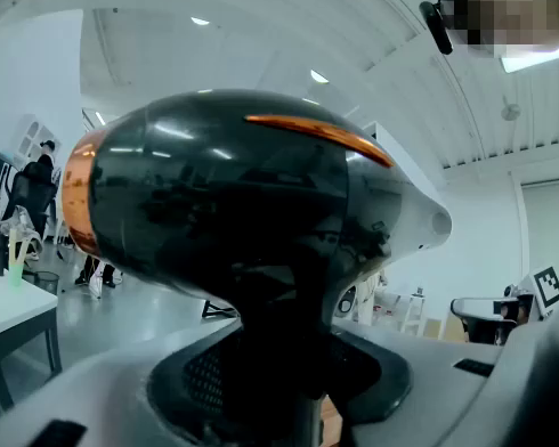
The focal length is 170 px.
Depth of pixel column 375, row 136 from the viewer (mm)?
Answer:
Maybe 3709 millimeters.
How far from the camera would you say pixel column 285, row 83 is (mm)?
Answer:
It's about 4068 millimeters away.
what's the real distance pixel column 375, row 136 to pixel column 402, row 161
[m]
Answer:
Best guess: 1.384 meters.
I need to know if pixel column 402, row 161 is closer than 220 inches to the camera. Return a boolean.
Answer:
true
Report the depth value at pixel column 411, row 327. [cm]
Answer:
Approximately 157.7 centimeters.
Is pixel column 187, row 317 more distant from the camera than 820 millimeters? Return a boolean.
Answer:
true
